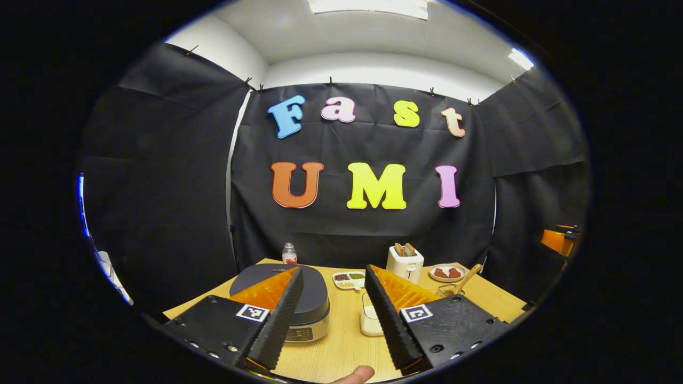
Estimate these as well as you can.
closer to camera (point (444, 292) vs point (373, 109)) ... point (444, 292)
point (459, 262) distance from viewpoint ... 0.81m
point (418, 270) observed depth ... 0.53m
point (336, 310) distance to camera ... 0.44m
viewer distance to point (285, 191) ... 0.91m
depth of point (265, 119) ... 0.96m
